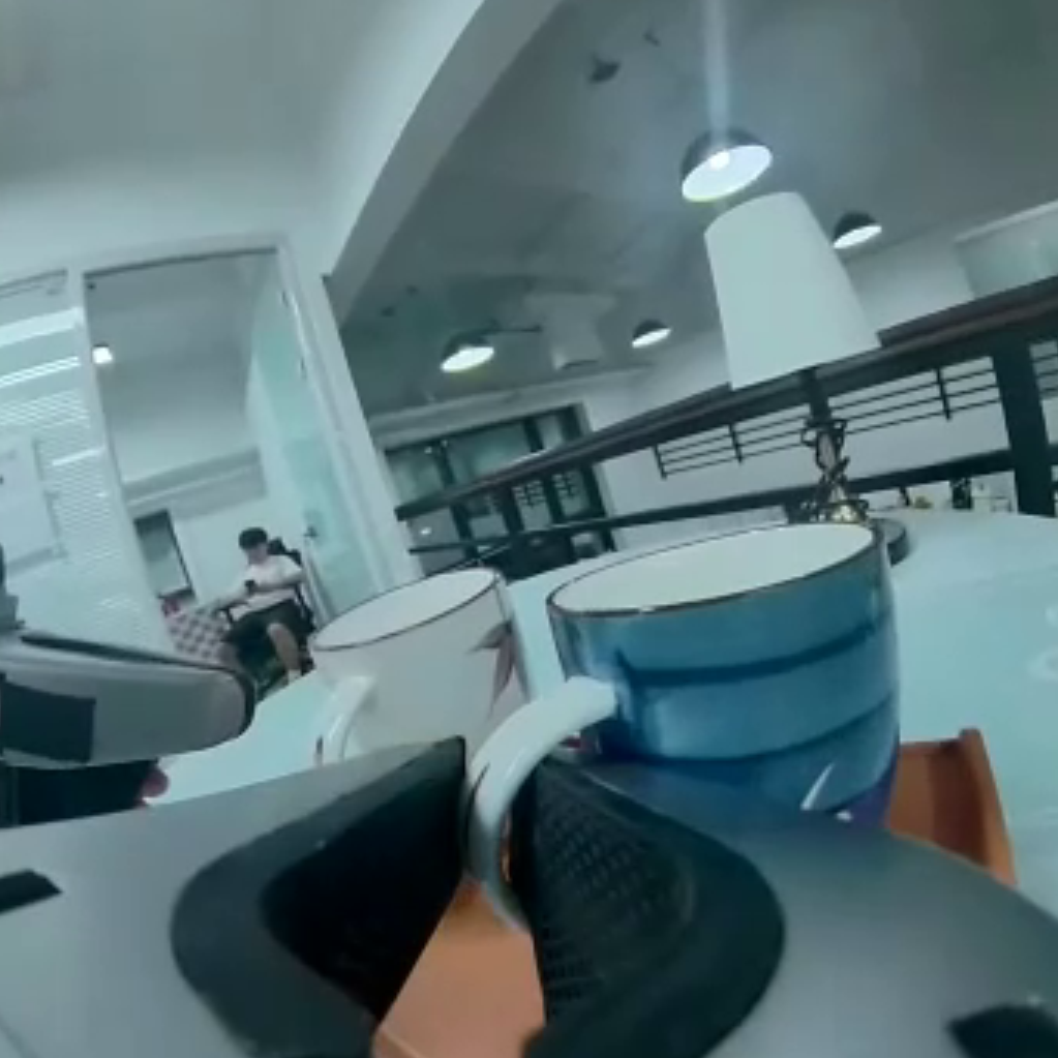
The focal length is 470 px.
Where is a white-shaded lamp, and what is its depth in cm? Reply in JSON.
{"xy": [792, 311], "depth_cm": 36.9}
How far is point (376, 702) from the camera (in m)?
0.140
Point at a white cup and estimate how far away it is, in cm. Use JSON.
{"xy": [420, 665], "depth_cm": 13.9}
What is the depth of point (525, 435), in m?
5.556
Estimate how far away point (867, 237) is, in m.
3.326
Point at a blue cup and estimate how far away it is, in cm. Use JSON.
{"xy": [736, 659], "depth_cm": 8.5}
